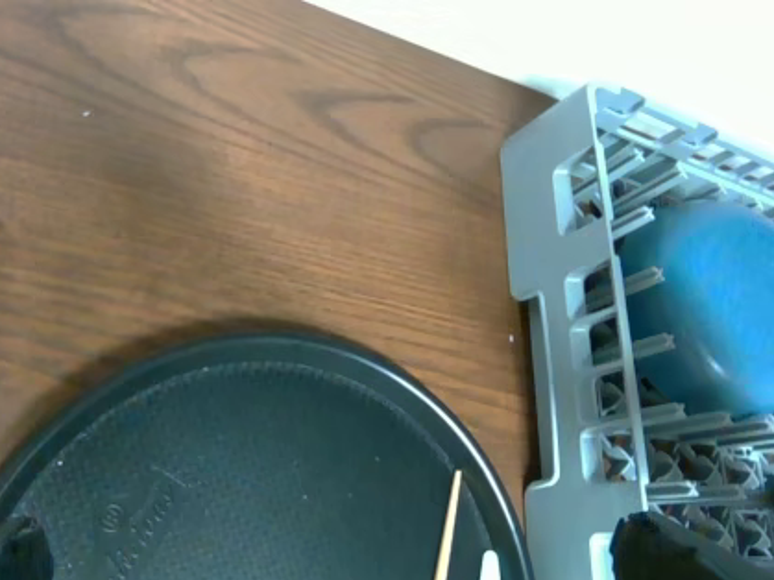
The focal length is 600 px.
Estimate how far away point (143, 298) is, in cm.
37.3
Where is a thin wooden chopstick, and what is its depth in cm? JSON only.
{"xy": [455, 488], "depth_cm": 42.6}
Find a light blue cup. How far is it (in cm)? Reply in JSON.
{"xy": [734, 302], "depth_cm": 46.5}
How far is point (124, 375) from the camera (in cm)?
34.1
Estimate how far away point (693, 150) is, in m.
0.554
